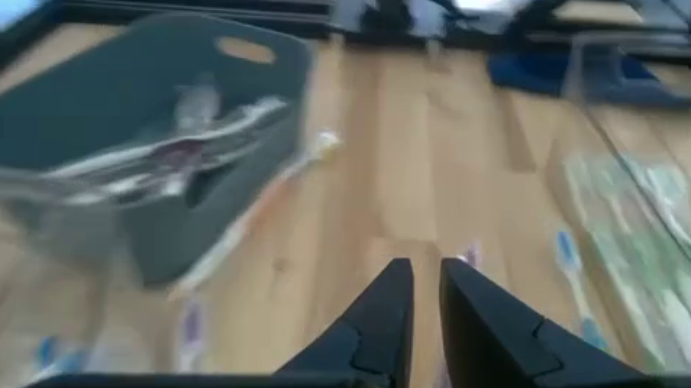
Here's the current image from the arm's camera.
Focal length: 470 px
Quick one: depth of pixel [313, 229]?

approximately 322 mm

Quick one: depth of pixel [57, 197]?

approximately 209 mm

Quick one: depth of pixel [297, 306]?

approximately 278 mm

